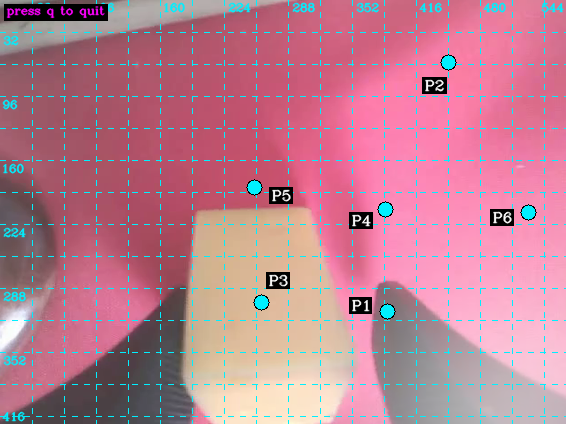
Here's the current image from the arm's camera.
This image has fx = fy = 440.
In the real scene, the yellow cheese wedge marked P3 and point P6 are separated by 9 cm, point to point.
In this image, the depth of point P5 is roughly 12 cm.
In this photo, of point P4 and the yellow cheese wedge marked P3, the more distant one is point P4.
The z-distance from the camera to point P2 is 12 cm.
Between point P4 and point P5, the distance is 4 cm.
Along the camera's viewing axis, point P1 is 12 cm out.
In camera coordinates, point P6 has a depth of 13 cm.
